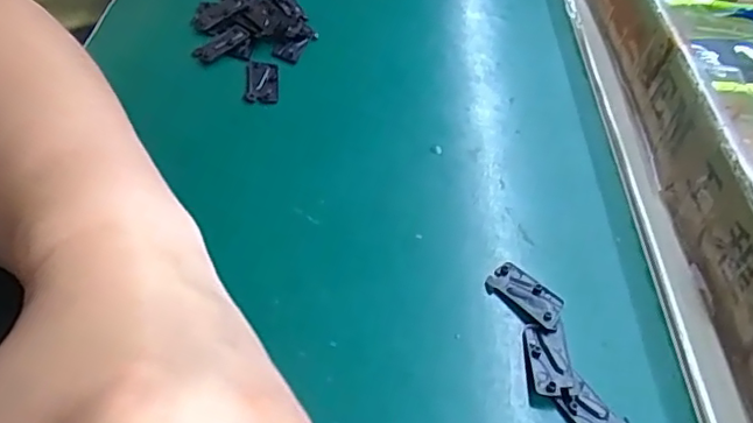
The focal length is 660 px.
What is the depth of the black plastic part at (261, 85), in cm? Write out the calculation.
Opposite edges: (261, 62), (261, 104)
Real size: about 2.4 cm
Size in pixels = 104 - 62 = 42 px
Depth = focal length * real size / size in pixels = 660 * 2.4 / 42 = 37.7 cm
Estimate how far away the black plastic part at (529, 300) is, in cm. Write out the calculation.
Opposite edges: (492, 271), (560, 321)
Real size: about 3.6 cm
Size in pixels = sqrt((560 - 492)^2 + (321 - 271)^2) = 84 px
Depth = focal length * real size / size in pixels = 660 * 3.6 / 84 = 28.3 cm
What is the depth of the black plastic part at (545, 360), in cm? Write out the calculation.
Opposite edges: (533, 326), (552, 399)
Real size: about 3.0 cm
Size in pixels = sqrt((552 - 533)^2 + (399 - 326)^2) = 75 px
Depth = focal length * real size / size in pixels = 660 * 3.0 / 75 = 26.4 cm
